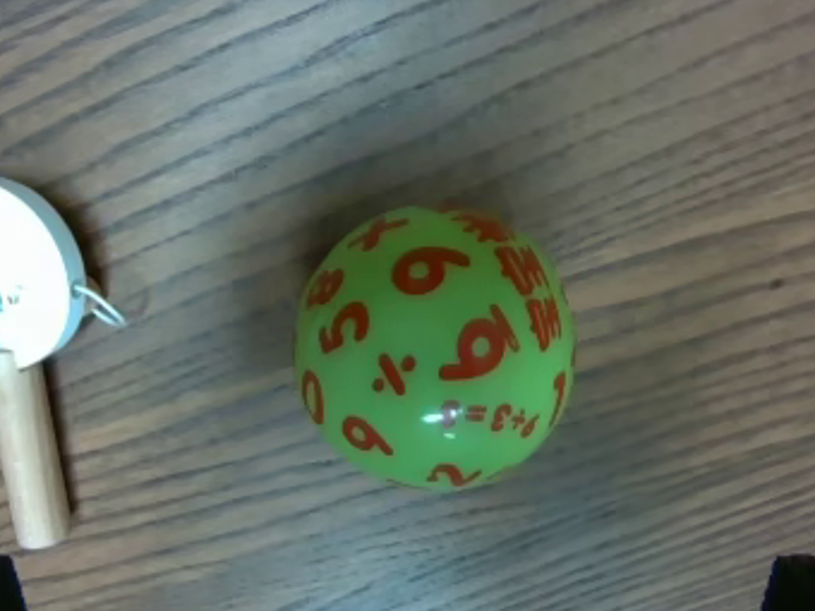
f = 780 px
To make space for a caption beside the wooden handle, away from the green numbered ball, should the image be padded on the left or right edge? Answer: left
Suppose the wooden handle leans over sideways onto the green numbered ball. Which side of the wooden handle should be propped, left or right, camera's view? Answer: right
